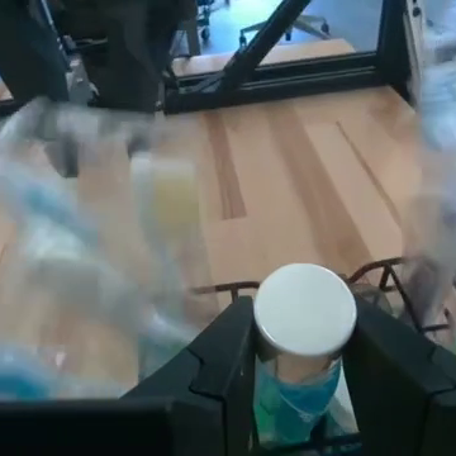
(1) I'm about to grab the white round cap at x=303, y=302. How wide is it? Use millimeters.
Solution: 22 mm
